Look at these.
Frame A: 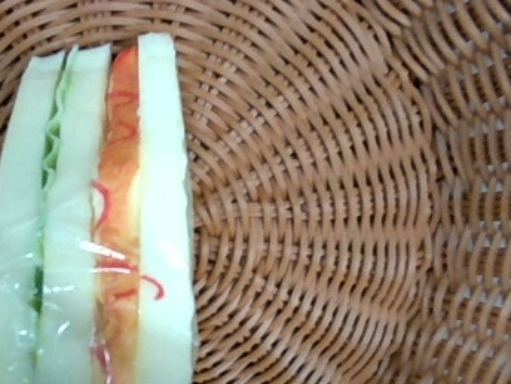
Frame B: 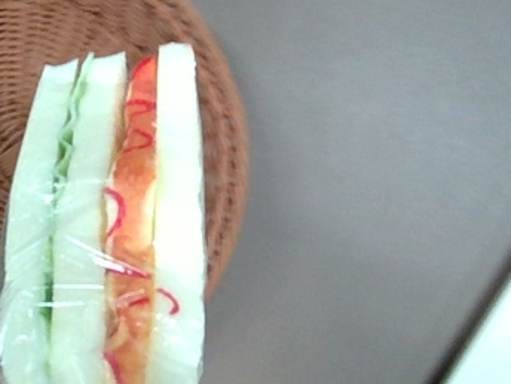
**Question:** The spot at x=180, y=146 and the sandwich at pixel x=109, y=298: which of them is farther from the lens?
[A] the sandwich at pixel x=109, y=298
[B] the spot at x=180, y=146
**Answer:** [B] the spot at x=180, y=146

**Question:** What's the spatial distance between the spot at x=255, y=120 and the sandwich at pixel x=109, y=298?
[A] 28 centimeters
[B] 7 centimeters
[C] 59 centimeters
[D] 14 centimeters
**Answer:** [A] 28 centimeters

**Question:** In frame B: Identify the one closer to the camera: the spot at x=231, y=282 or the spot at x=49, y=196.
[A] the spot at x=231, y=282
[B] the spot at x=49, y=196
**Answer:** [B] the spot at x=49, y=196

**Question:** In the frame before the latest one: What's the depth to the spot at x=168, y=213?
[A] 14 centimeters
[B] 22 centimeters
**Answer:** [A] 14 centimeters

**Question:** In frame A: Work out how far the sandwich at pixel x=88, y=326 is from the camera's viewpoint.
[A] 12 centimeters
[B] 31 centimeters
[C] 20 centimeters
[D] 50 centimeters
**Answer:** [A] 12 centimeters

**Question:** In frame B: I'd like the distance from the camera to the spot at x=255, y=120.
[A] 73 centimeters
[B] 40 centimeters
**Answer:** [B] 40 centimeters

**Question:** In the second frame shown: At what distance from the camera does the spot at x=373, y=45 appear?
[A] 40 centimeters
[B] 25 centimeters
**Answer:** [A] 40 centimeters

